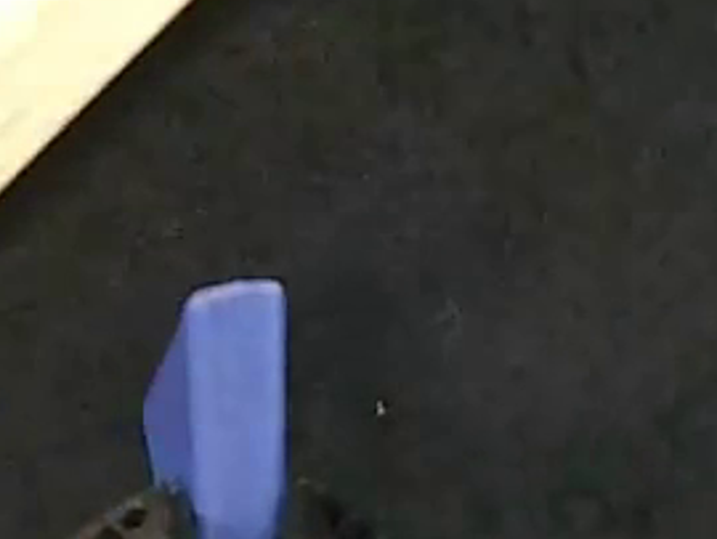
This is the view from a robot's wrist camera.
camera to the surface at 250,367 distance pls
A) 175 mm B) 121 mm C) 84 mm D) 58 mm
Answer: B
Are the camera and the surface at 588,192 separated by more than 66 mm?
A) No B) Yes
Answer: B
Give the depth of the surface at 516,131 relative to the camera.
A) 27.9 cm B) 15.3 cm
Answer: B
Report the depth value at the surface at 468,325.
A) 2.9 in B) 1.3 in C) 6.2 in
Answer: C
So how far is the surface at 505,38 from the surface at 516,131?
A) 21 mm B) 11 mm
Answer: B
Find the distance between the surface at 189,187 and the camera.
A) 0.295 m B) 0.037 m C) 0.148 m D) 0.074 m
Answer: C
